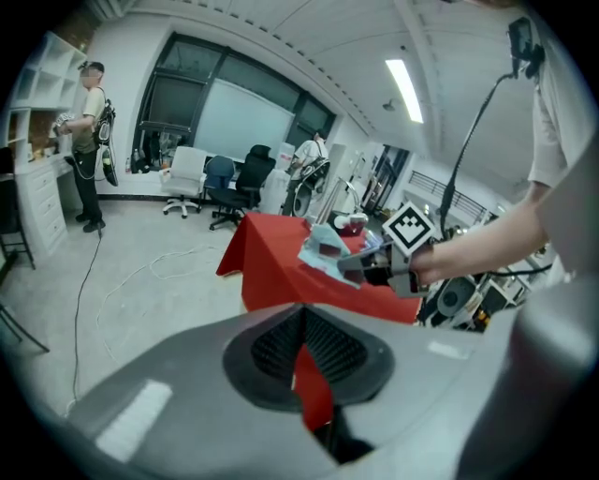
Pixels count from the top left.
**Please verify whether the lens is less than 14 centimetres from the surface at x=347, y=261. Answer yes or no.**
no

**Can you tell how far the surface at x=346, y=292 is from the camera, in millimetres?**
321 millimetres

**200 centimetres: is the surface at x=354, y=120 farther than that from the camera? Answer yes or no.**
yes

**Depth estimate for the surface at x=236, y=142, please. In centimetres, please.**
210.8 centimetres

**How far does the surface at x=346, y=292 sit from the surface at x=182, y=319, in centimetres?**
100.7 centimetres

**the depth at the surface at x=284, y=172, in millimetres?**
2282 millimetres

